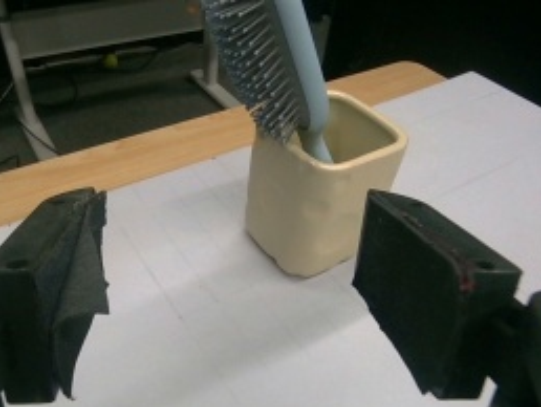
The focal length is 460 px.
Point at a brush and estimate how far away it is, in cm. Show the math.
Position in the image: (258, 28)
Edges: (238, 89), (319, 66)
Size in the image = √((319 − 238)² + (89 − 66)²) = 84 px
True size ≈ 4.7 cm
Depth = focal length × true size / size in the image = 460 × 4.7 / 84 = 25.7 cm
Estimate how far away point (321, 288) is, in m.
0.345
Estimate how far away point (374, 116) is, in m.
0.311
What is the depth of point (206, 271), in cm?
35.2
